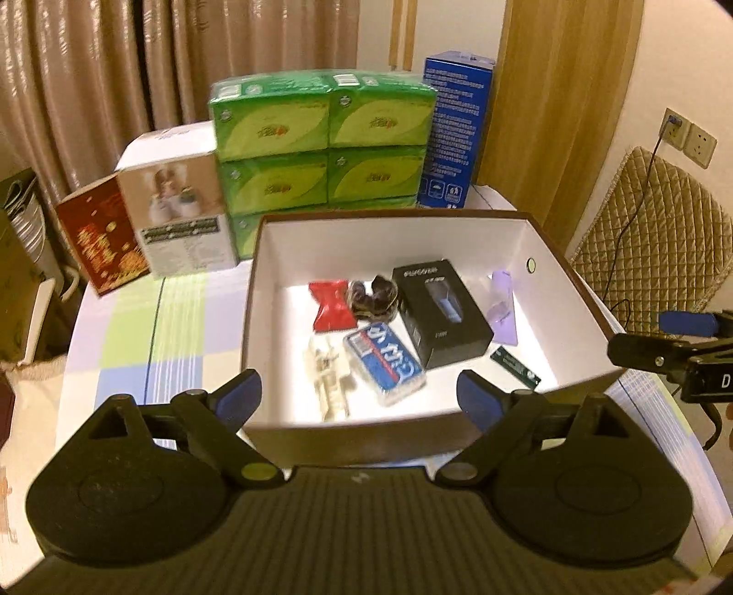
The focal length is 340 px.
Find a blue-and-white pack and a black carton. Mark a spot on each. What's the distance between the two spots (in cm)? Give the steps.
Blue-and-white pack: at (384, 361), depth ≈ 34.5 cm
Black carton: at (440, 314), depth ≈ 37.5 cm
Gap in the image plane ≈ 8.0 cm
Depth gap = 37.5 - 34.5 = 3.0 cm
Straight-line distance = sqrt(gap in the image plane^2 + depth gap^2) = sqrt(8.0^2 + 3.0^2) = 8.5 cm
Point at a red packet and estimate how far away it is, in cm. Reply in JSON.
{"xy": [332, 305], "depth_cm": 40.9}
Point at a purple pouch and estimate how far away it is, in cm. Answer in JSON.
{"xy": [503, 311], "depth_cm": 41.8}
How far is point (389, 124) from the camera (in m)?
0.380
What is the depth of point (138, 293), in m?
0.421
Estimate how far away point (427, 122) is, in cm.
39.0
